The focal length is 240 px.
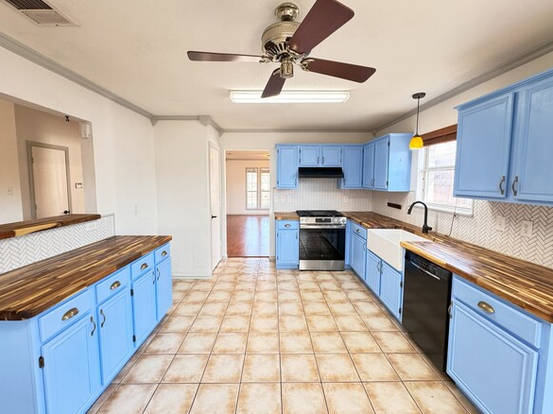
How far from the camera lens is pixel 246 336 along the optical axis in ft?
7.67

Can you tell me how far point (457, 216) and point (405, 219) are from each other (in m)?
0.96

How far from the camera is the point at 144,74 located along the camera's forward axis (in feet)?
6.75

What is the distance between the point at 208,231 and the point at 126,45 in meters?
2.47

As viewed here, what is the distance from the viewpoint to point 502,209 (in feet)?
6.56

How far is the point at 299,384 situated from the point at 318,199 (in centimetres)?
310

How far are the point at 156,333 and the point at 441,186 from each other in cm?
349

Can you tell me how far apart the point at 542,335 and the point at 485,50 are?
1846 millimetres

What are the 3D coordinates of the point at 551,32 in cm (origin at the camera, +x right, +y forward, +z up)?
(175, 150, 111)

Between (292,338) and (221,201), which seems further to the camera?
(221,201)

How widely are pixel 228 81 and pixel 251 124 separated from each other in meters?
1.72

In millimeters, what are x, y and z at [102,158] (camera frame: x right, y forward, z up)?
(-1796, 2410, 506)

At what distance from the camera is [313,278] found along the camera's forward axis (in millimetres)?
3722

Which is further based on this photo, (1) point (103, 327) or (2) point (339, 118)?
(2) point (339, 118)

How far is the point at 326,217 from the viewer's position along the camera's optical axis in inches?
153

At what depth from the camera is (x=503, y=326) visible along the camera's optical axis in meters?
1.32

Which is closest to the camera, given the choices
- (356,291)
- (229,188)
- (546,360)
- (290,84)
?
(546,360)

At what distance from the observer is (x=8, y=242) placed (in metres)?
1.57

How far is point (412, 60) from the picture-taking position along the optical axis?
185cm

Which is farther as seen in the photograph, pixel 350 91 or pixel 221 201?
pixel 221 201

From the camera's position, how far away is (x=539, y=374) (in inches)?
45.1

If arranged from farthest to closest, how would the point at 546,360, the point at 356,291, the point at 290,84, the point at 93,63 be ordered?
1. the point at 356,291
2. the point at 290,84
3. the point at 93,63
4. the point at 546,360

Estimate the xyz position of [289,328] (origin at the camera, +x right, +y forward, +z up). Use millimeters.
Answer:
(133, 2460, -1240)
